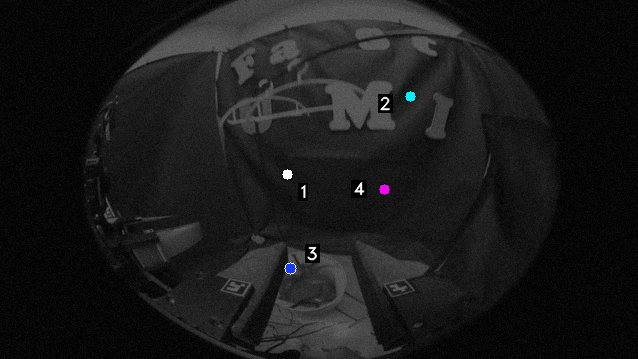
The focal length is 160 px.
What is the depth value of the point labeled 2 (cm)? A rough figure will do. 62 centimeters.
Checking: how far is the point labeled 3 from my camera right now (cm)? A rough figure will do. 64 centimeters.
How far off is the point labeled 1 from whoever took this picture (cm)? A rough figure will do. 100 centimeters.
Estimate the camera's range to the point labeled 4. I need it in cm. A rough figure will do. 90 centimeters.
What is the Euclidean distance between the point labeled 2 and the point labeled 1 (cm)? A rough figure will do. 90 centimeters.
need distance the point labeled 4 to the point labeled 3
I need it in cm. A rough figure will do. 71 centimeters.
